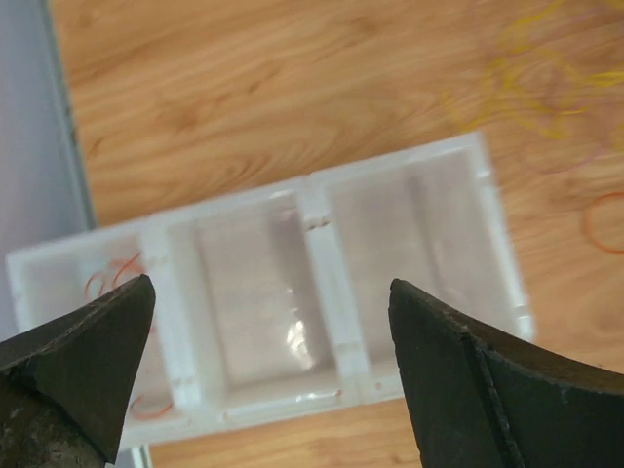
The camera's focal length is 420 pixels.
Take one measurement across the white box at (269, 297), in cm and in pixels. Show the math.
Real span ≈ 17.9 cm
Edge pixels: (242, 192), (300, 415)
Span in the image = √((300 - 242)² + (415 - 192)²) = 230 px
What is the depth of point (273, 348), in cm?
37.3
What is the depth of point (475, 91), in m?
0.361
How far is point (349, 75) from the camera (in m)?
0.376
